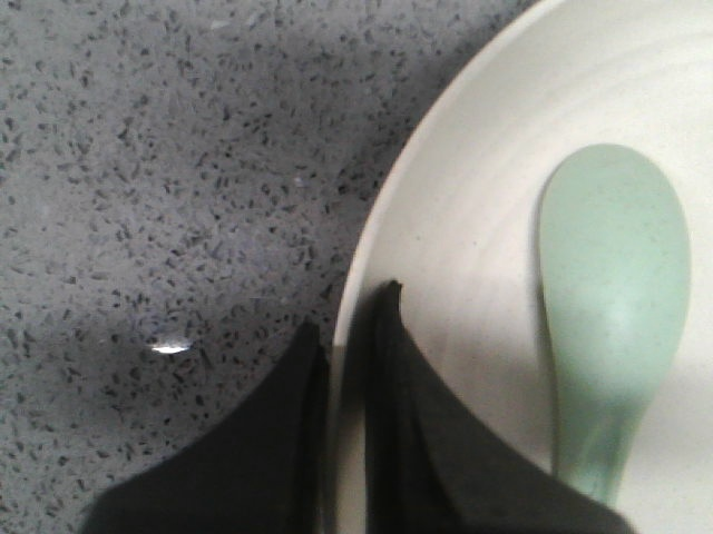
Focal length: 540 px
<question>Were the plate near column 577, row 75 exchanged with an item placed at the very middle of the picture, in which direction, left or right, would the item be carried?</question>
<answer>right</answer>
<question>If the plate near column 577, row 75 had to be moved to sit on the centre marker, should it go left or right?</question>
<answer>left</answer>
